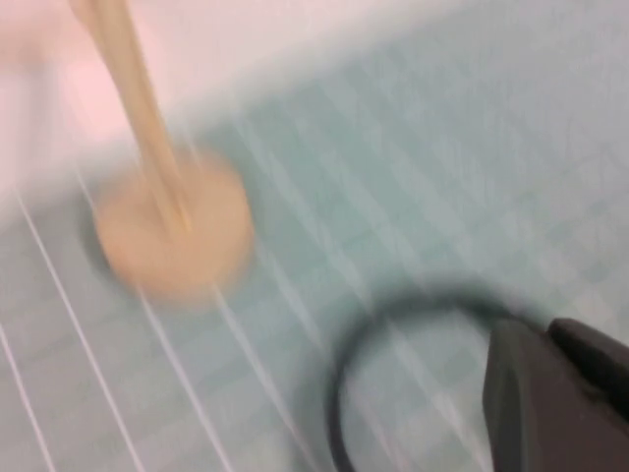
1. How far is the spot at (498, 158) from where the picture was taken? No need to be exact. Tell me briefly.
Estimated at 540 millimetres.
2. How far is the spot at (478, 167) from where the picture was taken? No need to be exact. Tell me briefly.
Estimated at 536 millimetres.
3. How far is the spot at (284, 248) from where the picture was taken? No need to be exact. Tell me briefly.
Estimated at 499 millimetres.
